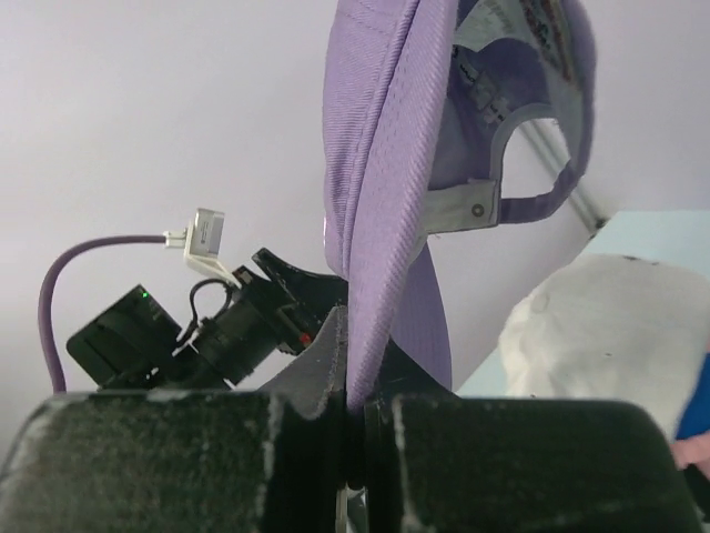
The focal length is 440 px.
What is the Euclidean distance between the surface at (85, 345) and the surface at (325, 354) in centimeters?
Answer: 31.7 cm
From the camera, how far is the surface at (325, 354) in centimeters?
Answer: 10.1 cm
Of the two, the surface at (661, 192) and the surface at (154, 510), which one is farther back?
Answer: the surface at (661, 192)
I want to know how far the surface at (85, 345) is from the camera. (Unit: centimeters)
Answer: 33.8 cm
